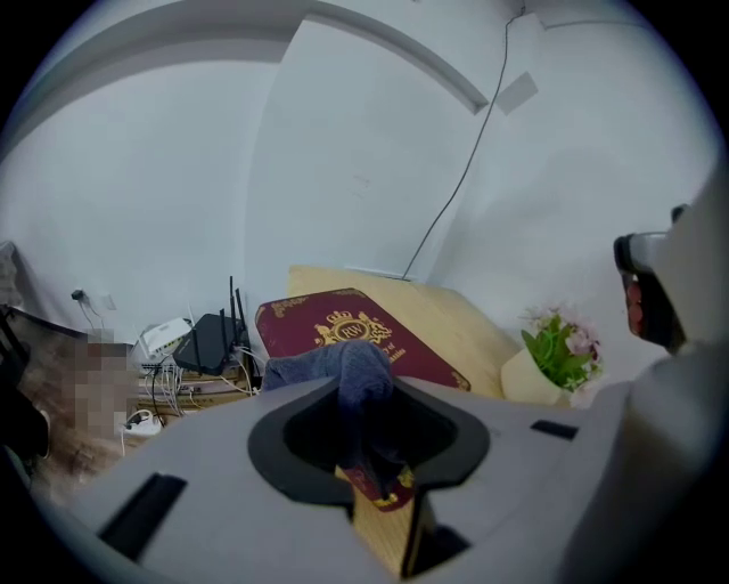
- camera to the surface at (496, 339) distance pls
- Maybe 40.6 cm.
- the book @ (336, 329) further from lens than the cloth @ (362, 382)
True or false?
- True.
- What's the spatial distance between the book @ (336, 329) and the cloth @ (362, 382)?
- I'd say 10.5 cm.
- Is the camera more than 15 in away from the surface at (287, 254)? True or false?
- True.
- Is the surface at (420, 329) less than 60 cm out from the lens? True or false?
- True.
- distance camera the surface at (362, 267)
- It's 62.6 cm away.
